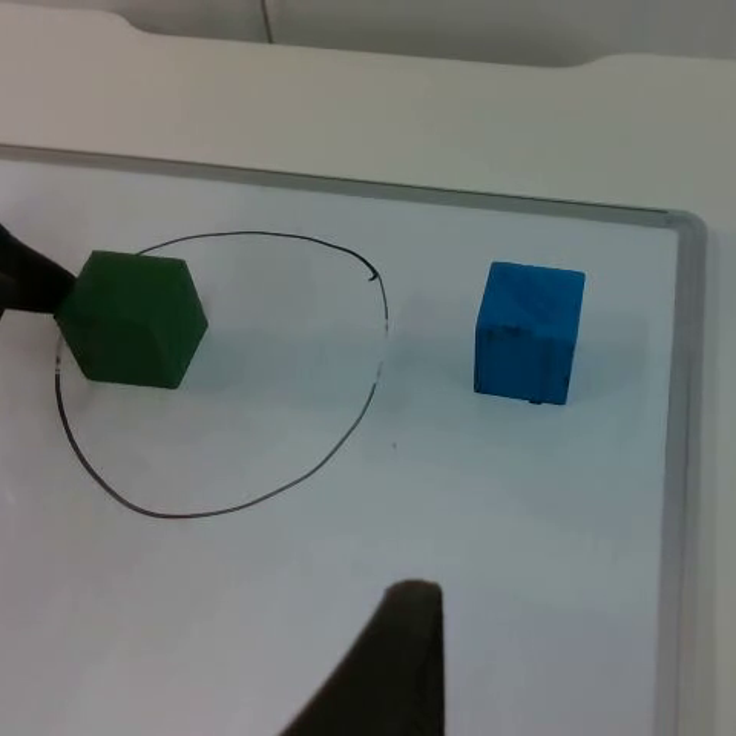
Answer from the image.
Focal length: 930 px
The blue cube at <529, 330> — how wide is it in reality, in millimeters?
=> 49 millimeters
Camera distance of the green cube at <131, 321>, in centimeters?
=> 46 centimeters
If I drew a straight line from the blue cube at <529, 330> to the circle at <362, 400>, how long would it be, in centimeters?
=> 10 centimeters
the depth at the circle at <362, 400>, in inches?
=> 19 inches
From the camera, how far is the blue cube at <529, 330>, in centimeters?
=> 46 centimeters
